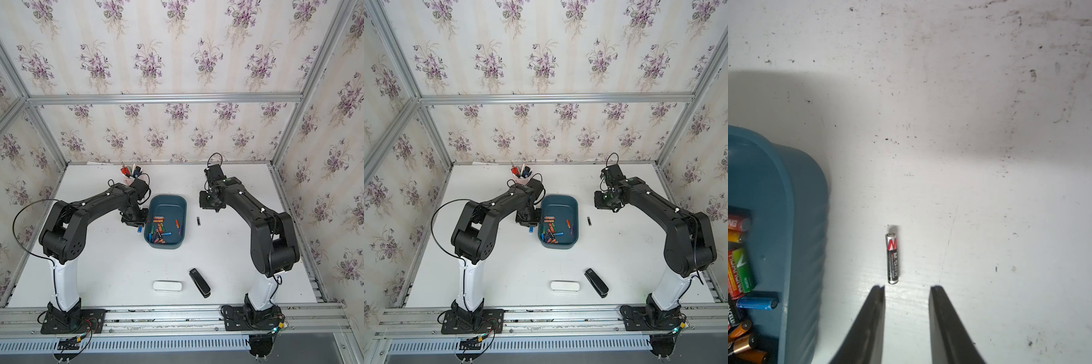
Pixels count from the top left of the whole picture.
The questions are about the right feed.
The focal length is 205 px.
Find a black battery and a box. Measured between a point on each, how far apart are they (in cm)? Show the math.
Black battery: at (893, 258), depth ≈ 18.4 cm
Box: at (799, 220), depth ≈ 14.2 cm
Gap across the image ≈ 7.5 cm
Depth gap = 18.4 − 14.2 = 4.2 cm
Distance = √(gap across the image² + depth gap²) = √(7.5² + 4.2²) = 8.6 cm
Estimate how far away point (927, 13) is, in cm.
17.4
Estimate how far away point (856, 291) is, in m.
0.20
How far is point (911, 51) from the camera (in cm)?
17.8
